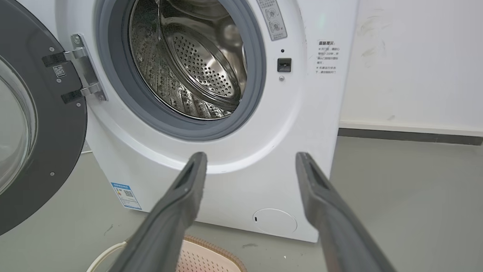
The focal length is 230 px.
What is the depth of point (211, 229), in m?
0.688
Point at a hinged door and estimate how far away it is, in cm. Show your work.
Pixel: (60, 134)
Edge pixels: (21, 4), (21, 223)
Size in pixels = 223 - 4 = 219 px
Actual size: about 39.5 cm
Depth = focal length * actual size / size in pixels = 230 * 39.5 / 219 = 41.5 cm
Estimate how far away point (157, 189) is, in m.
0.628
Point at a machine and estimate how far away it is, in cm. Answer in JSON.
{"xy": [276, 134], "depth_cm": 44.7}
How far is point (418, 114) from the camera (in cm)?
90.3
